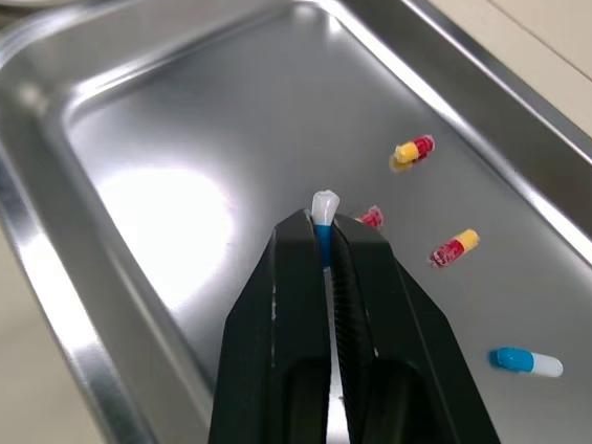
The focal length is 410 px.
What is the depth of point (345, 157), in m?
0.197
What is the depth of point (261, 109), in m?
0.205
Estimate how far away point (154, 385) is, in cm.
13.1
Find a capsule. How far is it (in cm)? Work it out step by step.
Pixel: (461, 244)
Edges: (432, 263), (476, 233)
Size in pixels = √((476 - 432)² + (263 - 233)²) = 53 px
Physical size ≈ 2.4 cm
Depth = focal length · physical size / size in pixels = 410 · 2.4 / 53 = 18.6 cm
